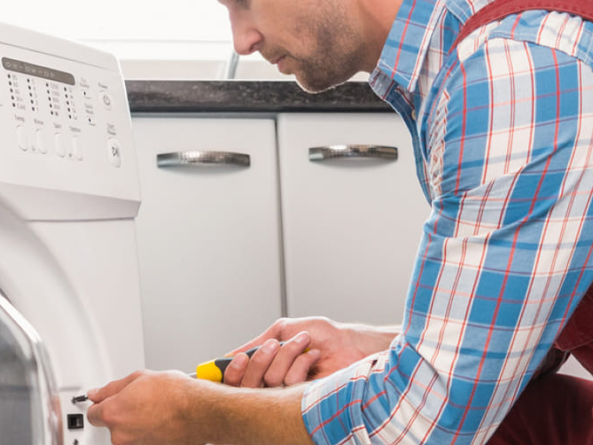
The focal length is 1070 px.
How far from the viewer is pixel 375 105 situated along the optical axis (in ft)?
5.12

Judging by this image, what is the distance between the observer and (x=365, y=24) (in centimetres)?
107

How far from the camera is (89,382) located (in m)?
0.99

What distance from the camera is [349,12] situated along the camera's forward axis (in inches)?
42.0

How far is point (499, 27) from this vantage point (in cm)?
87

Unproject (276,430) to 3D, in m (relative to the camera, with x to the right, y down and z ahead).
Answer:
(-0.02, 0.18, 0.95)

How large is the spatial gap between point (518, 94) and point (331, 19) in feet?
0.99

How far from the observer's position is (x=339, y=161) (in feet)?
5.07

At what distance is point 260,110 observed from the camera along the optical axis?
150cm

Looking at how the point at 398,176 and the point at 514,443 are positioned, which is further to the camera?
the point at 398,176

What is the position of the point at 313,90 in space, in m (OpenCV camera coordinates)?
(0.02, -0.14, 1.17)

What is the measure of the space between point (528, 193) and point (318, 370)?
0.42m

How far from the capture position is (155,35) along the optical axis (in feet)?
6.93

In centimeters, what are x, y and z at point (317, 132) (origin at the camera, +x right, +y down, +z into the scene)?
(3, -13, 154)

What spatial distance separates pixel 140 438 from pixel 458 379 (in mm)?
292

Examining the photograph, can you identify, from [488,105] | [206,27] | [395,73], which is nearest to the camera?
[488,105]

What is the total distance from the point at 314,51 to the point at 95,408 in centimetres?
42

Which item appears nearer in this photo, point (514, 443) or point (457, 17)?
point (457, 17)

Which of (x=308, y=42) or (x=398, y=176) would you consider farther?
(x=398, y=176)

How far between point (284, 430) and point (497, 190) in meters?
0.29

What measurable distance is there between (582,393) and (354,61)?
432 millimetres

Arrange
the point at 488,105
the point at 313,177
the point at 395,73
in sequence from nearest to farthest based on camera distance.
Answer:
the point at 488,105 → the point at 395,73 → the point at 313,177

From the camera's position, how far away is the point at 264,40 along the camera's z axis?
3.68ft
